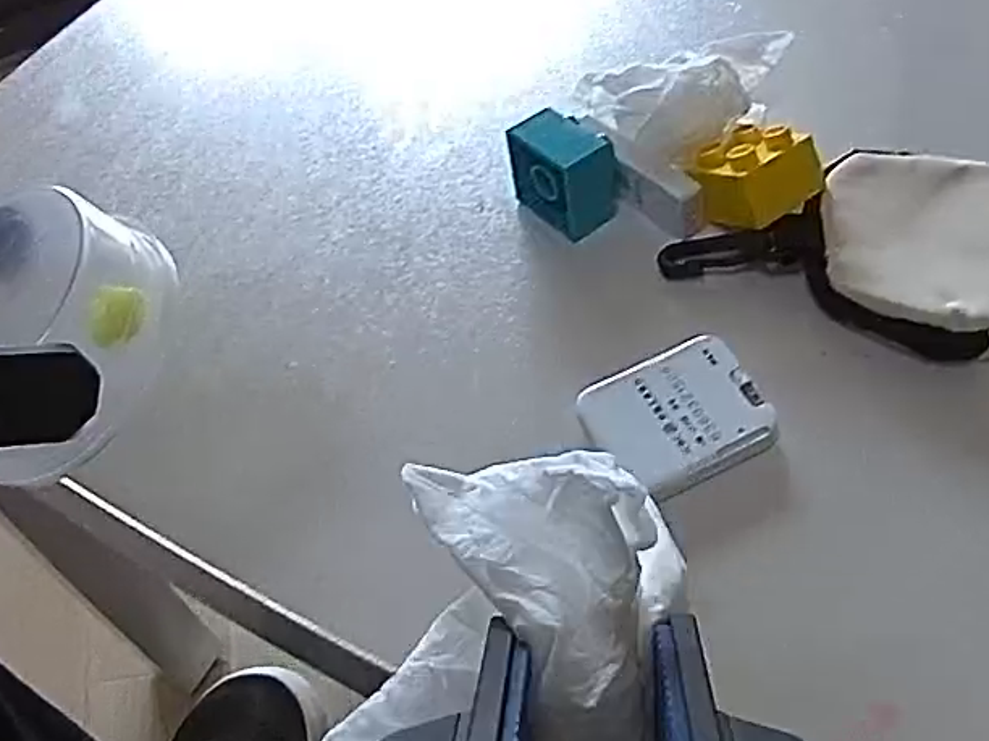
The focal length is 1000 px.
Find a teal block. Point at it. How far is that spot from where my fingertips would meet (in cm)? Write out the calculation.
Where the fingertips would meet: pixel (591, 679), depth ~ 12.9 cm
Teal block: pixel (561, 163), depth ~ 30.4 cm
Ahead = object depth - fingertip depth = 30.4 - 12.9 = 17.5 cm
Right of the fingertips ~ -0.8 cm
Down from the fingertips ~ -11.2 cm
Distance = sqrt(ahead**2 + right**2 + down**2) = sqrt(17.5**2 + (-0.8)**2 + (-11.2)**2) = 20.8 cm
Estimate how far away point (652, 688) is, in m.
0.11
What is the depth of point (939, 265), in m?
0.28
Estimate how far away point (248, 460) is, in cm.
28.5
